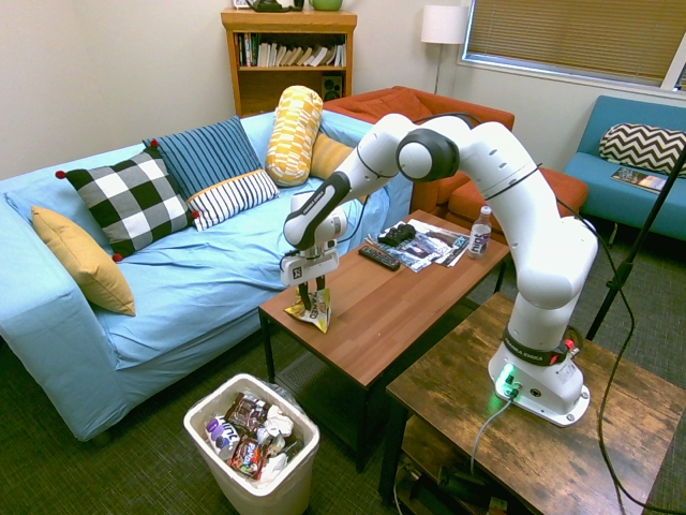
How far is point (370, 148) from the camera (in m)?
0.917
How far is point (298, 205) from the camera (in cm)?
115.5
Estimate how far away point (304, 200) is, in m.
1.151
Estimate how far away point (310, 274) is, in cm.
123.3
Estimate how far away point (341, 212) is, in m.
1.127
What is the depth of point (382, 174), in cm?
93.9
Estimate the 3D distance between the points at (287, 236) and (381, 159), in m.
0.316
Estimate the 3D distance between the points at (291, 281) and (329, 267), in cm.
14.6
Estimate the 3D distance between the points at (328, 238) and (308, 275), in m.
0.169
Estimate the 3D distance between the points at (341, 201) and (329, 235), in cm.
14.6
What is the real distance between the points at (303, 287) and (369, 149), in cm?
47.9
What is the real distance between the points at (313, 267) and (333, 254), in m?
0.083
